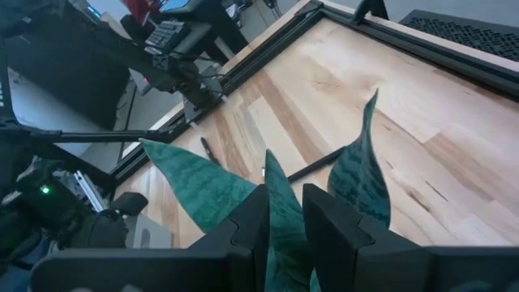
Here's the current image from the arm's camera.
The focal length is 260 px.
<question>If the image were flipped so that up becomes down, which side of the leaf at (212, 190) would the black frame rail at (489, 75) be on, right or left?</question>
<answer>right</answer>
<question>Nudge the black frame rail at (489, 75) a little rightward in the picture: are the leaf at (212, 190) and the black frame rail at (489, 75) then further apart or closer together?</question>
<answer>further apart</answer>
